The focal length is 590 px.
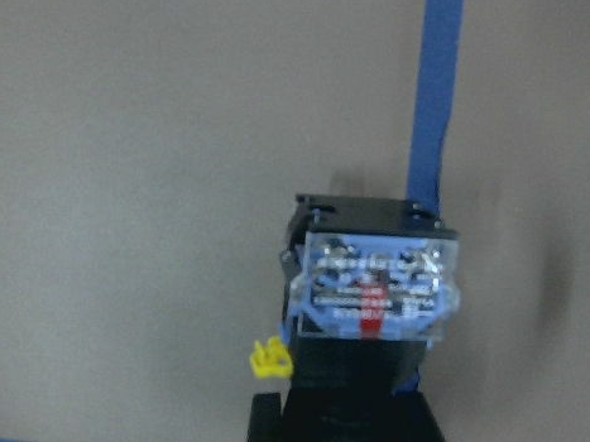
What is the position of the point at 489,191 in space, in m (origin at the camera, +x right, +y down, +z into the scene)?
(0.053, -0.008, 0.161)

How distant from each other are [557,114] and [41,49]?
0.480 feet

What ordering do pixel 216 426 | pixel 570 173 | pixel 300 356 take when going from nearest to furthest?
pixel 300 356, pixel 570 173, pixel 216 426

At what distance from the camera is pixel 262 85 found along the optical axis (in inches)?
6.47

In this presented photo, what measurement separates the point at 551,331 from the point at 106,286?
5.11 inches

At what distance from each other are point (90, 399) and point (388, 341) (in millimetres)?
102

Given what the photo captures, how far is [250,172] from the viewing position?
0.551 feet

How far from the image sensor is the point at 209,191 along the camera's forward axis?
170 millimetres

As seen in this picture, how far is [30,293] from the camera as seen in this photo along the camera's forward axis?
0.592 ft

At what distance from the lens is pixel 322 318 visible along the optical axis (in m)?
0.130

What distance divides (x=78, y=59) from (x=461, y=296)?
12.9 cm

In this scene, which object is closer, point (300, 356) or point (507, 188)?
point (300, 356)

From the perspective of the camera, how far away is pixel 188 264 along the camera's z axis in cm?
17.3

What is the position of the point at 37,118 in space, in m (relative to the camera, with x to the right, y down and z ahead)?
(-0.076, -0.030, 0.173)

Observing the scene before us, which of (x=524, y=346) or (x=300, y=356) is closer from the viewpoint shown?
(x=300, y=356)

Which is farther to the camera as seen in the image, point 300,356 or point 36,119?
point 36,119

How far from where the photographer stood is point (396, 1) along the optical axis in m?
0.157

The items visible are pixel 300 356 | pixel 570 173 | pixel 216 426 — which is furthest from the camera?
pixel 216 426

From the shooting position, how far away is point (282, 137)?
0.543 feet

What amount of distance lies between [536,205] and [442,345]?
0.154 ft

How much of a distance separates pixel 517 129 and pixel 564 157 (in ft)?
0.048

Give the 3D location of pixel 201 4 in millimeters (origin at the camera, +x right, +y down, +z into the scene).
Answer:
(-26, -60, 163)

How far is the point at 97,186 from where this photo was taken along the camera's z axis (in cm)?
17.4
